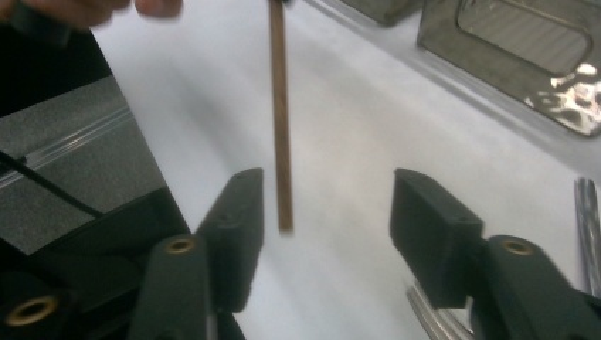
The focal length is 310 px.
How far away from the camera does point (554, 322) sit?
0.158 ft

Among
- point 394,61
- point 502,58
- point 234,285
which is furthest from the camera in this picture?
point 394,61

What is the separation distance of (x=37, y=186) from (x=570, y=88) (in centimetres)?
142.5

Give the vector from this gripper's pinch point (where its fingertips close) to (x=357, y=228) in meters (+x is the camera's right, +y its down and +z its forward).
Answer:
(0.026, 0.029, 0.074)

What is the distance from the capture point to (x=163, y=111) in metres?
0.261

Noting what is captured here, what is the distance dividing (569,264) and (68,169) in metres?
1.374

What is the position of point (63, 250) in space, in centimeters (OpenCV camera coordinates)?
(-27.9, 9.4, 35.9)

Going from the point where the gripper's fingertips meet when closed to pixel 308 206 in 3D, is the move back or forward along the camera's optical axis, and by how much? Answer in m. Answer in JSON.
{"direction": "forward", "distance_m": 0.086}

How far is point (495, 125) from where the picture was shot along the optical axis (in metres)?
0.217

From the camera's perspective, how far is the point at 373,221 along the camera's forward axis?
0.617 ft

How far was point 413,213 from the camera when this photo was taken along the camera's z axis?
88 millimetres

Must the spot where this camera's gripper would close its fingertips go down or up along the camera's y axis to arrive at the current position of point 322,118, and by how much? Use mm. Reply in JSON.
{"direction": "up", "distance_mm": 46}

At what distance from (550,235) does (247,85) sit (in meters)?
0.238

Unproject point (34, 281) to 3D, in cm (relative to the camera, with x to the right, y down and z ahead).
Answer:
(-24.1, 10.1, 27.8)

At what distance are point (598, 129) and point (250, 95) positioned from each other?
0.244 m

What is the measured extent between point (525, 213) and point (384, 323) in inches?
4.21

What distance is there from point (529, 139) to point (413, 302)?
14.0cm

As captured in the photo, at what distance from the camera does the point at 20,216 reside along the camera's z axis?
1029mm

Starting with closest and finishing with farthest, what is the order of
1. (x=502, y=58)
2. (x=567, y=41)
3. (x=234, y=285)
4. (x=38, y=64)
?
1. (x=234, y=285)
2. (x=567, y=41)
3. (x=502, y=58)
4. (x=38, y=64)

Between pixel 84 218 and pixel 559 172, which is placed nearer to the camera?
pixel 559 172

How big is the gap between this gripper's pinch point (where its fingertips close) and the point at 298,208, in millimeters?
88

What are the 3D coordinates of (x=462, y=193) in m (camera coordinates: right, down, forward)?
(0.102, 0.015, 0.192)

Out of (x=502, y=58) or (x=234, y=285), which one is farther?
(x=502, y=58)

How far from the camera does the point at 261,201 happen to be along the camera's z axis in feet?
0.304

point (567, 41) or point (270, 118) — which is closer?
point (567, 41)

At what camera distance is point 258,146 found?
23.0 centimetres

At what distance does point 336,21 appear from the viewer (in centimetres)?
30.6
